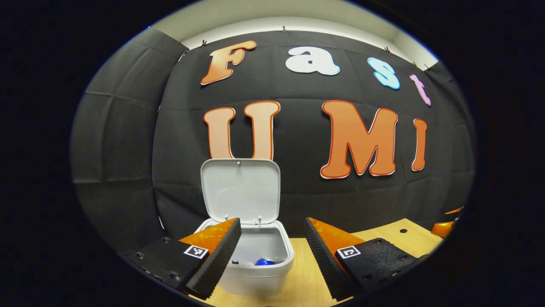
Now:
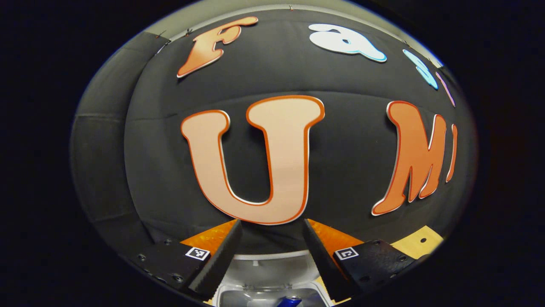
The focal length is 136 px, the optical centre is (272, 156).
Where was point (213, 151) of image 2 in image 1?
[223, 130]
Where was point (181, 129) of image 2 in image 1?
[203, 118]
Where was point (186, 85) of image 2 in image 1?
[207, 90]
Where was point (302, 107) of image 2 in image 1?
[269, 106]
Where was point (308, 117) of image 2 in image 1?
[274, 112]
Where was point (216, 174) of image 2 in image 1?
[223, 143]
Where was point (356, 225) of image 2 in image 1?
[312, 184]
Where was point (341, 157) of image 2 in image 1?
[293, 133]
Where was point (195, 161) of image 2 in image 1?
[211, 136]
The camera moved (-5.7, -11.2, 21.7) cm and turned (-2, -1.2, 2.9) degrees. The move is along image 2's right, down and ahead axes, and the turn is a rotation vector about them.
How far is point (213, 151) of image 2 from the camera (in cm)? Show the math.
In image 1: (223, 130)
Lens distortion: too large to triangulate
Estimated depth ≈ 27.9 cm
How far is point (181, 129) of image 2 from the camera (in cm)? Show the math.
In image 1: (203, 118)
Lens distortion: too large to triangulate
Estimated depth ≈ 28.3 cm
